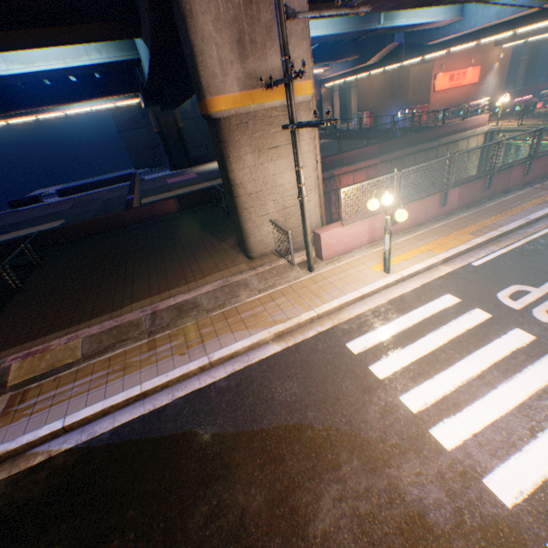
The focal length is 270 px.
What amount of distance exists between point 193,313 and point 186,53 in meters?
7.10

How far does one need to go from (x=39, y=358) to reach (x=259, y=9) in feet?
34.0

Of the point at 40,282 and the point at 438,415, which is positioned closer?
the point at 438,415

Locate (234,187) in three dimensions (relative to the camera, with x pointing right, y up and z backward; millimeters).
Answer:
(-1234, 2667, -8492)

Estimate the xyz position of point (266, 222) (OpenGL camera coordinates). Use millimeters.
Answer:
(-247, 1758, -9297)

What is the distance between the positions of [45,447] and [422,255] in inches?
403

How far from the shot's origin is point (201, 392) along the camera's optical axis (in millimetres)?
5738

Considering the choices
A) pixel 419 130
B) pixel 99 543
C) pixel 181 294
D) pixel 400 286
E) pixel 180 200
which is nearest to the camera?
pixel 99 543

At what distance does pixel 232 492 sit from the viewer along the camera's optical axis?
4.10 meters

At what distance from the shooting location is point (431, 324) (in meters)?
6.24

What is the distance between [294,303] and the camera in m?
7.45

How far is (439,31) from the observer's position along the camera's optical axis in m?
20.9

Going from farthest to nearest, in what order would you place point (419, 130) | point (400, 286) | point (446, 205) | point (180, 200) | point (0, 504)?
point (419, 130) → point (180, 200) → point (446, 205) → point (400, 286) → point (0, 504)

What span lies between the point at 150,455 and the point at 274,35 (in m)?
9.93

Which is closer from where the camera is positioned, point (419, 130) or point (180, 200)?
point (180, 200)

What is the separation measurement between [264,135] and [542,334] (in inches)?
323

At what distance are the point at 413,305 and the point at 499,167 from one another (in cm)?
881

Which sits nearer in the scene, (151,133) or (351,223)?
(351,223)

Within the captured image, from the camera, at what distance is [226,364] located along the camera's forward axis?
20.5ft

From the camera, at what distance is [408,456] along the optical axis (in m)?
4.11

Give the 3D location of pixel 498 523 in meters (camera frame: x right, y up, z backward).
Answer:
(2.74, -3.05, -3.35)

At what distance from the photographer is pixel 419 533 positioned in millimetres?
3395

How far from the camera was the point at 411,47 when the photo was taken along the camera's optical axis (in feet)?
81.3
